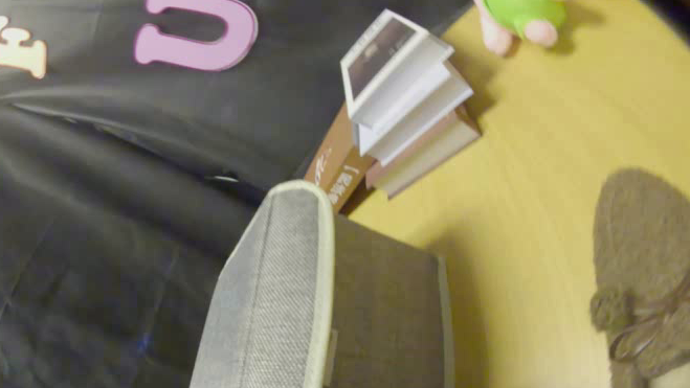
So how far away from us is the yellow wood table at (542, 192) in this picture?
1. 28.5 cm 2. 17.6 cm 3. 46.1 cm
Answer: 1.
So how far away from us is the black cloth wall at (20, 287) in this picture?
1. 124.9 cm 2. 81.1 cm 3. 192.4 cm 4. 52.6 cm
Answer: 4.
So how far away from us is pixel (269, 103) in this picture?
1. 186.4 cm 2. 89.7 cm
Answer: 2.
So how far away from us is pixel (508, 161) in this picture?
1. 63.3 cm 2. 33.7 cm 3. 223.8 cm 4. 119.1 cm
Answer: 2.
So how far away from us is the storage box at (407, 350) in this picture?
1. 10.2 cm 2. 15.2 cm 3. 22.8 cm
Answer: 3.
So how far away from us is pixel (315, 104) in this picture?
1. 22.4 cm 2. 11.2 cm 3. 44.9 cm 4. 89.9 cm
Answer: 4.
